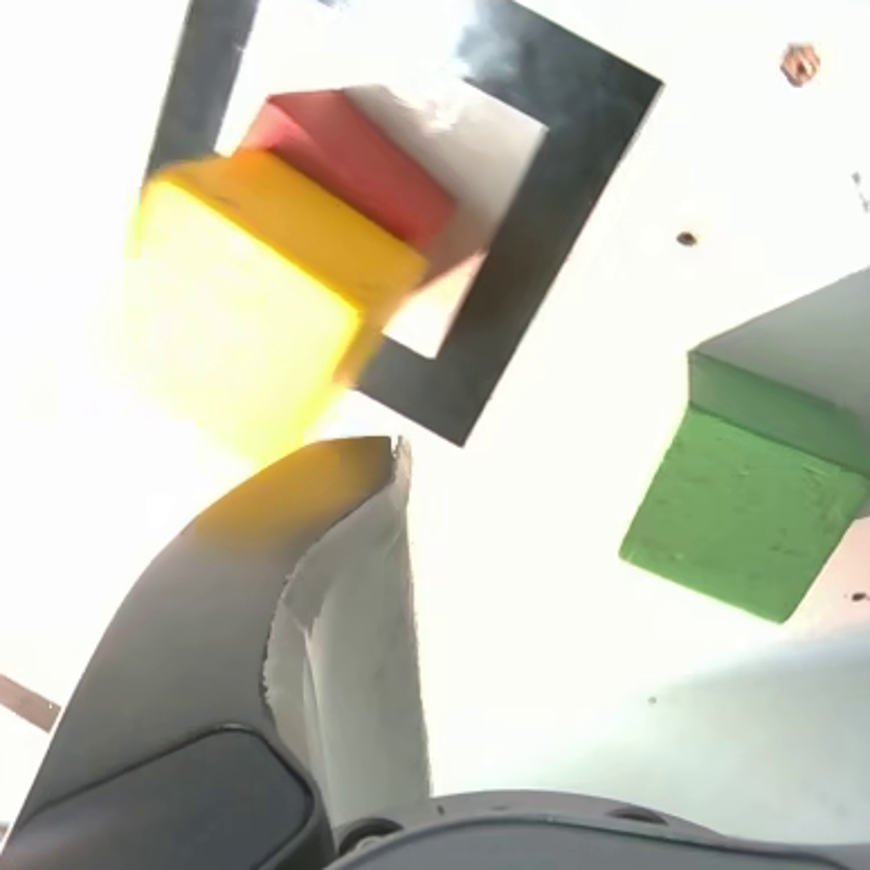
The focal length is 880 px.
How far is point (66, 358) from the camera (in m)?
0.26
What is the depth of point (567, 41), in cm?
18.5
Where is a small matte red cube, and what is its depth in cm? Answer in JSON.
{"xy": [318, 133], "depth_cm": 17.3}
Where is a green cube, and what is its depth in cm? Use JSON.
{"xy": [763, 482], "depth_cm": 17.8}
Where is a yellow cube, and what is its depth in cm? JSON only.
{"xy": [264, 286], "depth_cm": 14.2}
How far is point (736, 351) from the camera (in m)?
0.20
